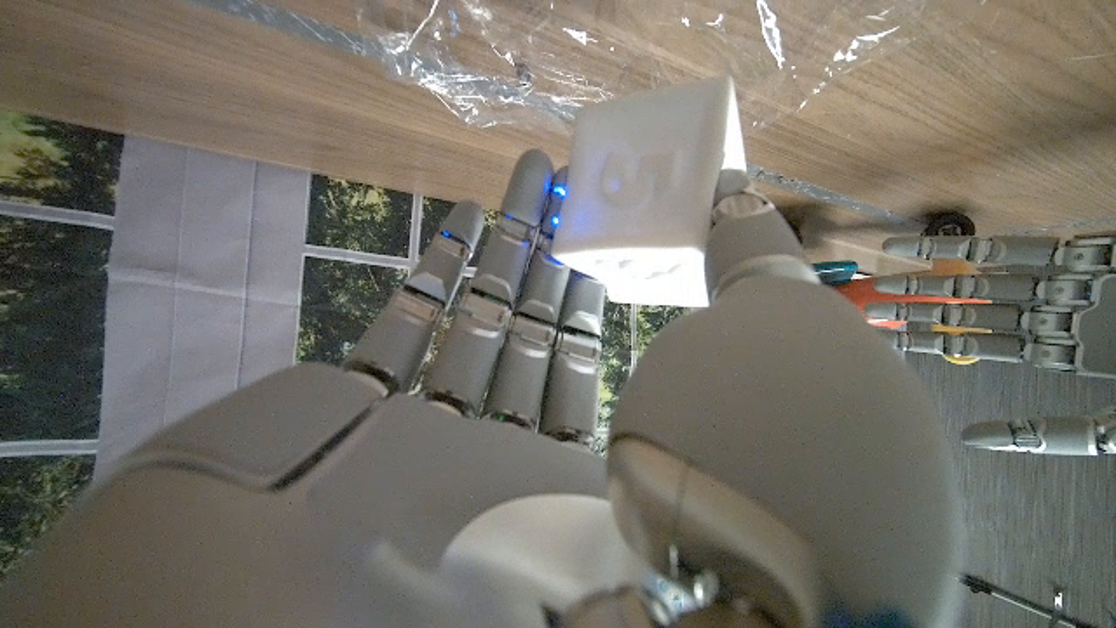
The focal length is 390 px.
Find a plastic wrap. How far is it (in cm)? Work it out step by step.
Pixel: (517, 61)
Endpoints: (382, 64), (860, 64)
Apparent size = 860 - 382 = 478 px
Actual size ≈ 28.1 cm
Depth = focal length · actual size / apparent size = 390 · 28.1 / 478 = 22.9 cm
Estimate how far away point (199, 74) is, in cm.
26.8
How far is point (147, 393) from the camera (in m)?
0.384
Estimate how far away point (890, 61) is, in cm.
21.3
